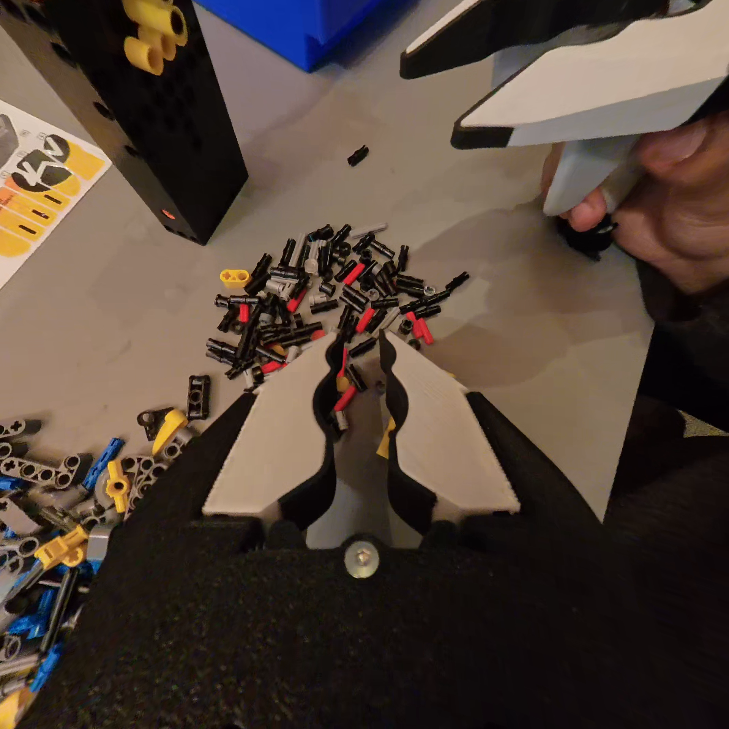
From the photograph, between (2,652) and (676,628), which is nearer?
(2,652)

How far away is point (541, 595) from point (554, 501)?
23mm

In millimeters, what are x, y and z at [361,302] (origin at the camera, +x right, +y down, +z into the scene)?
(-2, -35, 176)

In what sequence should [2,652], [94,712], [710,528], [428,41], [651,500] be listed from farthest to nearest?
[651,500] > [710,528] > [2,652] > [428,41] > [94,712]

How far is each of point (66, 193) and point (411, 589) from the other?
26.2 cm

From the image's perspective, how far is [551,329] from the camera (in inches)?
7.42

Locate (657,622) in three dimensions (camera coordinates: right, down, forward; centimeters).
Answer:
(14.8, 13.0, 15.4)

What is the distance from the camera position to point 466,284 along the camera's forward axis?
19.0 cm

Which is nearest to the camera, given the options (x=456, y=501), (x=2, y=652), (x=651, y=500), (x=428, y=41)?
(x=456, y=501)

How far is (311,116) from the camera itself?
0.684ft

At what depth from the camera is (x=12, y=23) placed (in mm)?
87

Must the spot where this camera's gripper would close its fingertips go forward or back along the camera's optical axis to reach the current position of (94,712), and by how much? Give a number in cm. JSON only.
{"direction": "back", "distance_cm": 11.5}

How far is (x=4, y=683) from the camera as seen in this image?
11.9 cm

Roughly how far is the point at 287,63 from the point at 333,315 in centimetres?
19.2

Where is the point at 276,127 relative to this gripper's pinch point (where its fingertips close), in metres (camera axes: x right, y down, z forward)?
(-0.059, -0.144, 0.051)

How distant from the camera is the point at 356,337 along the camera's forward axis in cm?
17.6

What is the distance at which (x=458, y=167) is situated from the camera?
8.28 inches

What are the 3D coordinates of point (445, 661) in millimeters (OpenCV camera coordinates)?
(11, 40, 41)

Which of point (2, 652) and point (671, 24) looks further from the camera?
point (2, 652)

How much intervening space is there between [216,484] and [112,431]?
12.6 cm

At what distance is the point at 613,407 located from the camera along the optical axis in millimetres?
180

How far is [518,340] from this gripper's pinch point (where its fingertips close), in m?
0.099

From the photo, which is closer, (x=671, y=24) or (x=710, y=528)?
(x=671, y=24)

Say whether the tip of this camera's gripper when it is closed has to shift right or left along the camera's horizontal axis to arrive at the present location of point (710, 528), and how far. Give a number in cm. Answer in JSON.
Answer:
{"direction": "right", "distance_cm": 19.7}

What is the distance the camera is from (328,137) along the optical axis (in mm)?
206

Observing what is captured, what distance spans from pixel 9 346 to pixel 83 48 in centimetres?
14.6

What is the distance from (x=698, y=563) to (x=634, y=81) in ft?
0.754
